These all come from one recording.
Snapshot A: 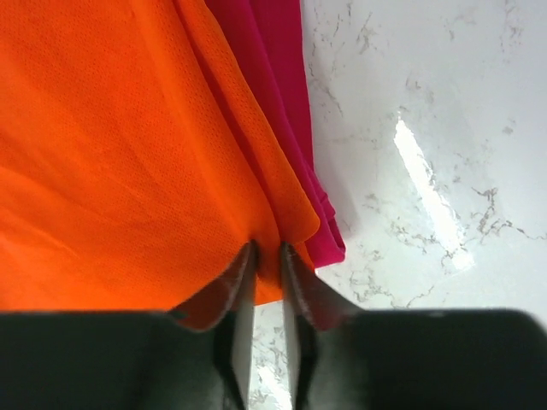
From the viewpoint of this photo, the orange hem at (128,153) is 16.2 centimeters away.
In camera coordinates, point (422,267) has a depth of 18.3 centimeters.
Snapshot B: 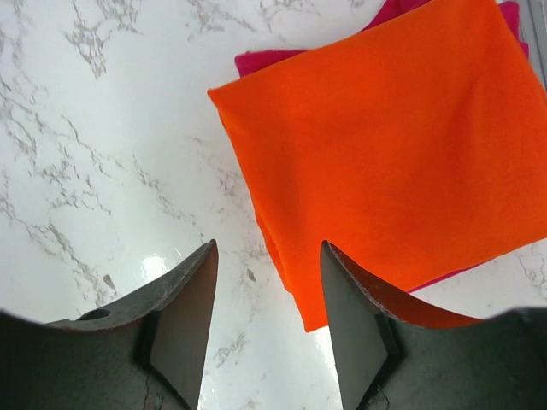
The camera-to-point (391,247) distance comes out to 25.0 centimeters.
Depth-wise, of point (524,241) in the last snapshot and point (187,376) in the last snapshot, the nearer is point (187,376) in the last snapshot.
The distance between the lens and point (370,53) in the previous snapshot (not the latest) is 15.2 centimeters.
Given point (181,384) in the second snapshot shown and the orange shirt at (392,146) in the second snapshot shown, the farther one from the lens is the orange shirt at (392,146) in the second snapshot shown.
